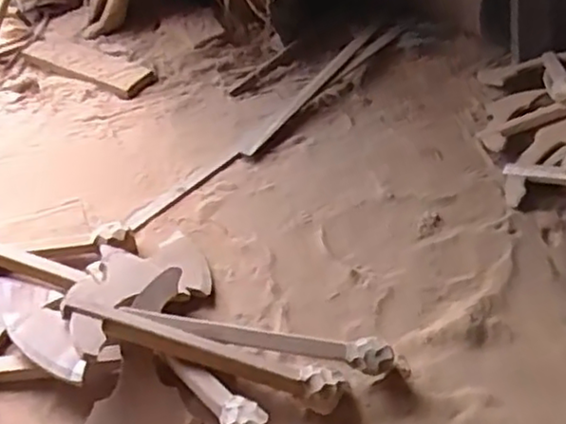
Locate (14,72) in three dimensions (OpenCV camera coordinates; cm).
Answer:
(-59.9, -31.5, 151.6)

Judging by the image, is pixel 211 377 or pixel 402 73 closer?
pixel 211 377

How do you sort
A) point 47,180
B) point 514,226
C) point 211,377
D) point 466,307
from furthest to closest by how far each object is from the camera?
1. point 47,180
2. point 514,226
3. point 466,307
4. point 211,377

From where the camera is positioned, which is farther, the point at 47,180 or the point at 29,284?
the point at 47,180

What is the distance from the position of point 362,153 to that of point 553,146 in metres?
0.360

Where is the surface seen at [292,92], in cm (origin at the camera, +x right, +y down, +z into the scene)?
(2.3, -26.4, 144.6)

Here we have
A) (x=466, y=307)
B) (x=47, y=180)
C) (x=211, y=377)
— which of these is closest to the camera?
(x=211, y=377)

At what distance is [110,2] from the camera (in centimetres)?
157.2

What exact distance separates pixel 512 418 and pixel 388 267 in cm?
29.8

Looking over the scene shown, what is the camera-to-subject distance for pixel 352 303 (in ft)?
3.482

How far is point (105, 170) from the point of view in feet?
4.209

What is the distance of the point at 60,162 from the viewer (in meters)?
1.304

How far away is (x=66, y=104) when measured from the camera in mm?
1431

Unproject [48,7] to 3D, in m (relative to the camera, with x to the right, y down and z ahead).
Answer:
(-0.595, -0.526, 1.708)

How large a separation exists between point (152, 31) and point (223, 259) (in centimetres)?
75.7

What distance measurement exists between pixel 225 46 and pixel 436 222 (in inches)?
27.34

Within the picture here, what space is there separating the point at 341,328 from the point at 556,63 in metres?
0.832

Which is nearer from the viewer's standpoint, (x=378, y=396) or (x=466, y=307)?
(x=378, y=396)

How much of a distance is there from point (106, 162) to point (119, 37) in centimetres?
40.6

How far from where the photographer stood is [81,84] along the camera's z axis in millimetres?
1452

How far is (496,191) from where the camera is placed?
121.3 centimetres

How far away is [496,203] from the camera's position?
1188 millimetres

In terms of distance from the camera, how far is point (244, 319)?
1.034 metres
